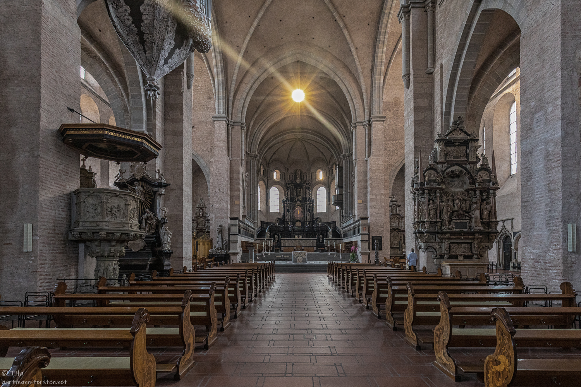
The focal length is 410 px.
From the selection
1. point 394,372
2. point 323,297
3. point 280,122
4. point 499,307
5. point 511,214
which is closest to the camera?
point 499,307

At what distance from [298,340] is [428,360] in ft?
5.58

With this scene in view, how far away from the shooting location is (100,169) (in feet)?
68.0

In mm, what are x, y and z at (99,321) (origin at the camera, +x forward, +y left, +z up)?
(4629, 2145, -1444)

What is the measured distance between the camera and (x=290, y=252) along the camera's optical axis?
28.4 meters

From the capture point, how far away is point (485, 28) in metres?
12.7

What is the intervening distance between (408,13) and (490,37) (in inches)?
129

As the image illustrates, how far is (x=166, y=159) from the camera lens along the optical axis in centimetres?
1509

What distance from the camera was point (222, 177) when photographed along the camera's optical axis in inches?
1014

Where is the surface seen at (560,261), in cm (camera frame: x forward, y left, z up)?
(751, -492, -123)

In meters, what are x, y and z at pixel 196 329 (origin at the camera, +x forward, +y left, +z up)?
(6.34, 1.45, -2.10)

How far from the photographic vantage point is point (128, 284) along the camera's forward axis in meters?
8.08

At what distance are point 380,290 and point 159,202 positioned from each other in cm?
850

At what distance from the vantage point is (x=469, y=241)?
1229 cm

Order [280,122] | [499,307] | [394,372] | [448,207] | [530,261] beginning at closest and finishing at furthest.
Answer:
[499,307]
[394,372]
[530,261]
[448,207]
[280,122]

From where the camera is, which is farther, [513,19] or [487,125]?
[487,125]

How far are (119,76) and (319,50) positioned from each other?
47.9 ft

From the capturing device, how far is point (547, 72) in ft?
26.2

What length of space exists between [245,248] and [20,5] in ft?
72.6

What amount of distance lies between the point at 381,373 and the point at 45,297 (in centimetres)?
694

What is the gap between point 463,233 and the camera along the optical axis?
12.2m

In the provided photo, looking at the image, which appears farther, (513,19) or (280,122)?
(280,122)

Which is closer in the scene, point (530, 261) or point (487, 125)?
point (530, 261)
